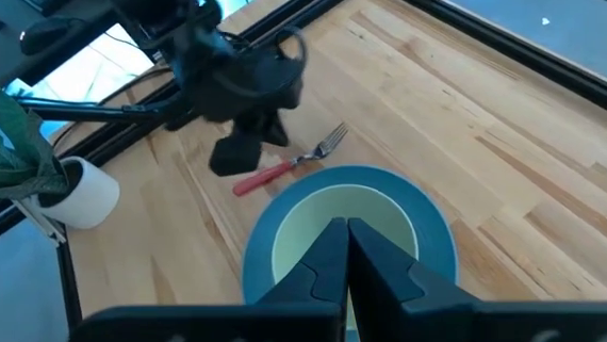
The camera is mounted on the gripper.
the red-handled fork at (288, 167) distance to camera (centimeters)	52.4
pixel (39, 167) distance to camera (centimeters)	48.3
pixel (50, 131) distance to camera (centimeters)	74.4
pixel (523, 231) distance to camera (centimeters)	38.4
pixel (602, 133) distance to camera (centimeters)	41.3
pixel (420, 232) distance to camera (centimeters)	39.9
